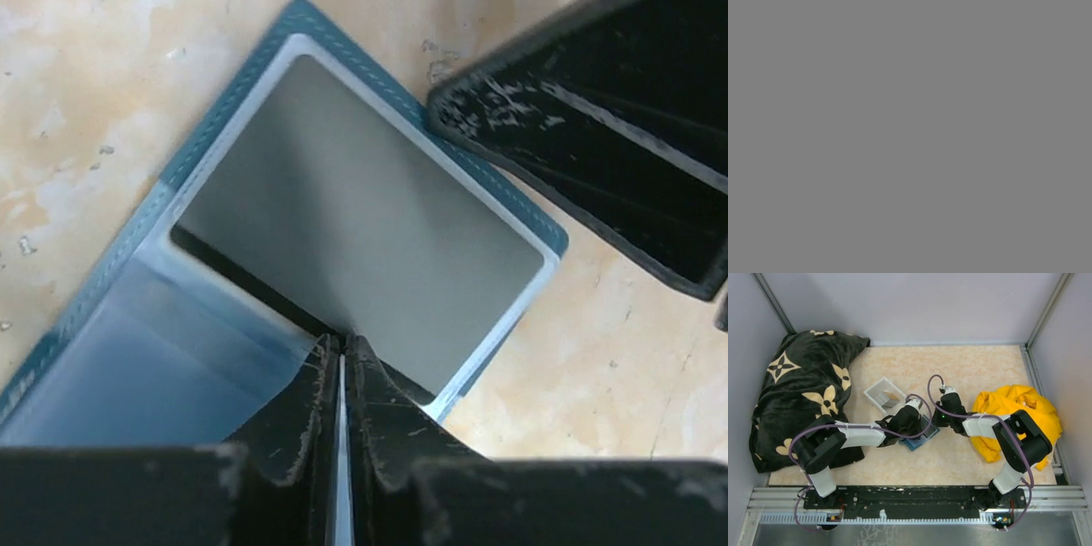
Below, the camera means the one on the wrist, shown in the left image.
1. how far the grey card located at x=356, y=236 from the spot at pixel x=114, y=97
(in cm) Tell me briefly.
roughly 6.7 cm
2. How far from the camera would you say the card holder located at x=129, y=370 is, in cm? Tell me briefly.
It's 13.5 cm away.
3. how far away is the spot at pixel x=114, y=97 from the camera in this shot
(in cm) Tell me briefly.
Maybe 13.1 cm.
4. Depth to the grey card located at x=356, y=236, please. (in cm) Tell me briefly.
Estimated at 15.1 cm.
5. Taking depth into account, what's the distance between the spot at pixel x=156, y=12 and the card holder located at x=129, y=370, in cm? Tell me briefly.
I'd say 8.5 cm.
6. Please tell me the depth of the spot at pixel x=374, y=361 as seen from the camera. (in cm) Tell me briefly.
Maybe 12.9 cm.
